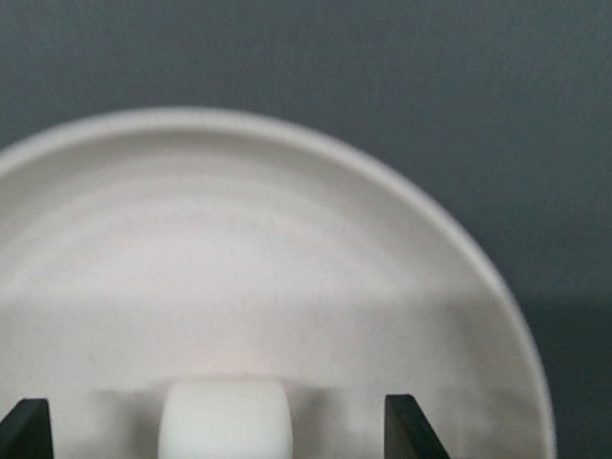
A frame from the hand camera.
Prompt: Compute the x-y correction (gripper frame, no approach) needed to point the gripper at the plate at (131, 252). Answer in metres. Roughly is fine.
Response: 0.03 to the left, 0.05 up

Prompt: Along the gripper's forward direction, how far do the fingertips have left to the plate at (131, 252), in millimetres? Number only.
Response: 10

